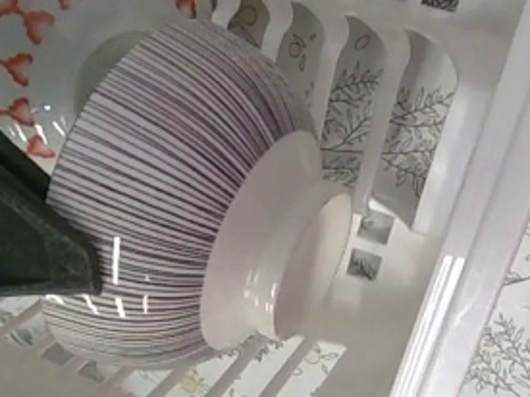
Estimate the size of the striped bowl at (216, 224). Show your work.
True span: about 9.4 cm
Edge pixels: (194, 359), (205, 21)
Apparent span = sqrt((205 - 194)^2 + (359 - 21)^2) = 338 px
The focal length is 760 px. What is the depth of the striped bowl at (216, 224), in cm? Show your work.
Depth = focal length * true span / apparent span = 760 * 9.4 / 338 = 21.1 cm
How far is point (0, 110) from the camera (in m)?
0.275
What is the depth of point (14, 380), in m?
0.311
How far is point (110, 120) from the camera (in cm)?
19.0
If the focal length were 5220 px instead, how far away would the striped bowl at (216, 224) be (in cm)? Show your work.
Depth = focal length * true span / apparent span = 5220 * 9.4 / 338 = 145.2 cm
